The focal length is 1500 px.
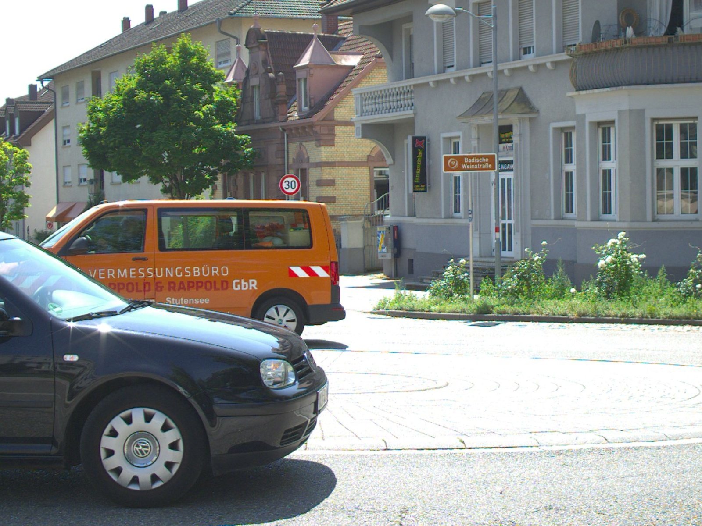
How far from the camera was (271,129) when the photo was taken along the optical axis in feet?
188

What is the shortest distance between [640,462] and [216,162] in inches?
1864

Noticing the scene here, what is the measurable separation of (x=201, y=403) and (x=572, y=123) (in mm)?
29696

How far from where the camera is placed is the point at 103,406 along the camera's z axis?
7.47 meters

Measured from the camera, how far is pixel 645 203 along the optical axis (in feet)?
107

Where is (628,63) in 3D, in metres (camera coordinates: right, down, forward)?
(6.04, -4.33, 32.76)

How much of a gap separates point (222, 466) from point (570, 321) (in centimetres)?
1776

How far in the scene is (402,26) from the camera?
153ft

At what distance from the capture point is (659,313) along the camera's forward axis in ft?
79.5

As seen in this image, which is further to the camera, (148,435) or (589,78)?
(589,78)

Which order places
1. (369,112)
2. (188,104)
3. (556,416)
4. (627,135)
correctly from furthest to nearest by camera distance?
(188,104)
(369,112)
(627,135)
(556,416)

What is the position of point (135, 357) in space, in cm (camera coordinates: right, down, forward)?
(-108, 47, 752)

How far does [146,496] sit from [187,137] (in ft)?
156

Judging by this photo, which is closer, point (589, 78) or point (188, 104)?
point (589, 78)

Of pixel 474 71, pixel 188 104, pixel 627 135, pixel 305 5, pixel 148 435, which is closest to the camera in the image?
pixel 148 435

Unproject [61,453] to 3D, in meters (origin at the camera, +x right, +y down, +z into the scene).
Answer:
(-1.44, 0.95, 7.49)

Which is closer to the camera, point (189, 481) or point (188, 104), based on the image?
point (189, 481)

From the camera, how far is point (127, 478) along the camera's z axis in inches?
297

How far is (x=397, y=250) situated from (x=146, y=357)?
129 feet

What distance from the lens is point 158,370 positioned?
24.7ft

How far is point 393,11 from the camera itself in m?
44.9

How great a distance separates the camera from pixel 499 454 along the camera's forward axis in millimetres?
9232

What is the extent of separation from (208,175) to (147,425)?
4837cm
